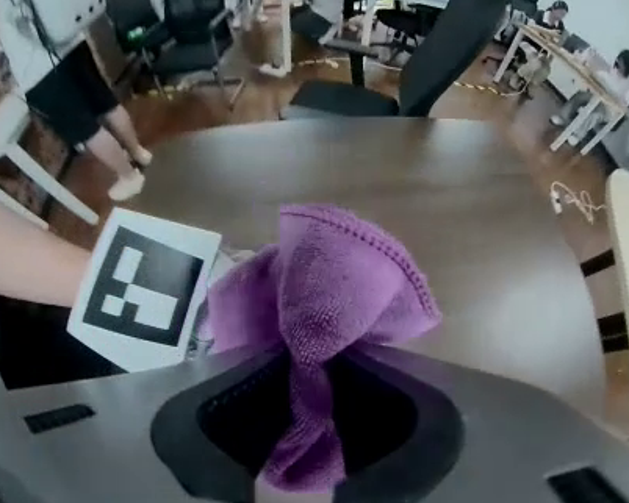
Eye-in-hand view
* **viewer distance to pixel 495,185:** 36.7 cm
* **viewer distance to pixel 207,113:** 150.2 cm
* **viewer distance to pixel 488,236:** 33.0 cm
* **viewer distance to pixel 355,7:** 196.9 cm
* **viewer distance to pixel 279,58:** 179.6 cm
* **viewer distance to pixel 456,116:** 156.7 cm
